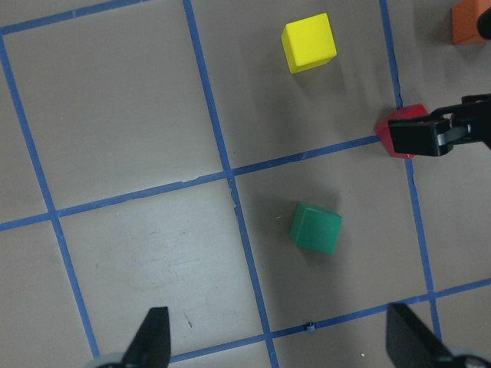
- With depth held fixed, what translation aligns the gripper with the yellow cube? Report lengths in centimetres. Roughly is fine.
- Right by 6 cm, up by 20 cm
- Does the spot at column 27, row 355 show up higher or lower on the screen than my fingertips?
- Lower
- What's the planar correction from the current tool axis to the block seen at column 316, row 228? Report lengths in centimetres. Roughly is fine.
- Right by 7 cm, down by 3 cm
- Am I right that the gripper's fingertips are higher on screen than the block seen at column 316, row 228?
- No
